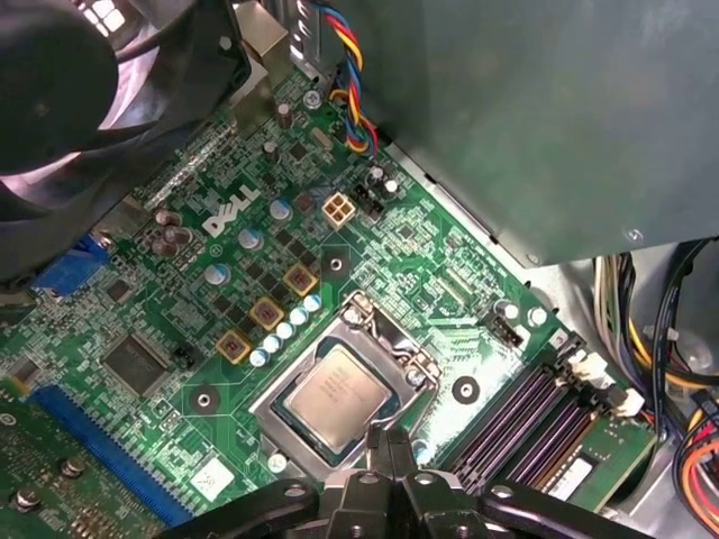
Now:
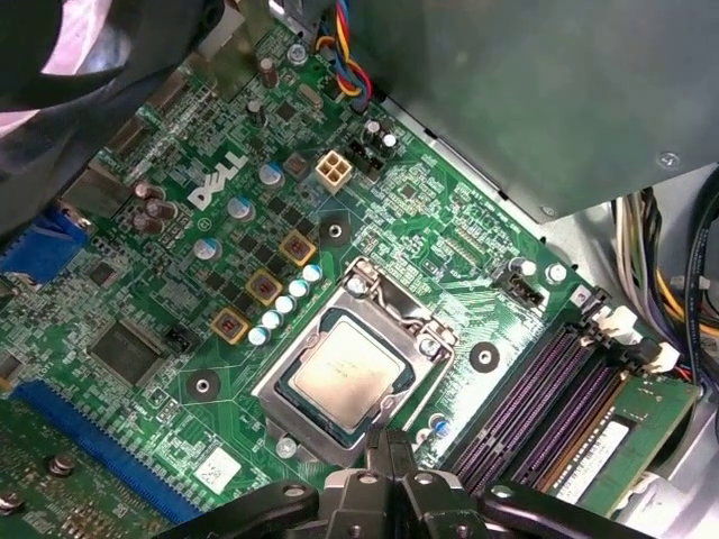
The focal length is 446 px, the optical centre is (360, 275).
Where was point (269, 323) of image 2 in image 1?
[269, 347]
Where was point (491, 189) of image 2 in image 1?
[483, 234]
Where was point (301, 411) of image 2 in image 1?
[294, 430]
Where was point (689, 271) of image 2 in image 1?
[658, 323]
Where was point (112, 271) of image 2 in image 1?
[128, 288]
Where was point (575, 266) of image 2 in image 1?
[556, 310]
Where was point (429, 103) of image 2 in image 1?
[430, 151]
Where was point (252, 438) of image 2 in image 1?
[246, 451]
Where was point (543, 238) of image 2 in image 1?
[528, 282]
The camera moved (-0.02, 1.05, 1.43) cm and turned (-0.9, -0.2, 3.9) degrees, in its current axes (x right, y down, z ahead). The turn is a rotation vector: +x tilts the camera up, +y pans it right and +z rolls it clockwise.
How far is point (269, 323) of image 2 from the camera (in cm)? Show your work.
Same point in image 1: (269, 347)
Lens distortion: small
With the camera's turn undone = (269, 347) rotated by (0.9, 0.2, -3.9) degrees = (276, 346)
Disparity in y = 346 - 323 = 23 px
Pixels from centre = 346 - 275 = 71 px
Depth = (focal length * move down - pixels from centre * move ahead) / disparity = (446 * 1.05 - 71 * 1.43) / 23 = (468.3 - 101.53) / 23 = 366.77 / 23 = 15.9 cm
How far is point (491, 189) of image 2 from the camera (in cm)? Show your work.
Same point in image 1: (483, 234)
Lens distortion: small
With the camera's turn undone = (483, 234) rotated by (0.9, 0.2, -3.9) degrees = (482, 219)
Disparity in y = 219 - 189 = 30 px
Pixels from centre = 219 - 275 = -56 px
Depth = (focal length * move down - pixels from centre * move ahead) / disparity = (446 * 1.05 - (-56) * 1.43) / 30 = (468.3 - (-80.08)) / 30 = 548.38 / 30 = 18.3 cm
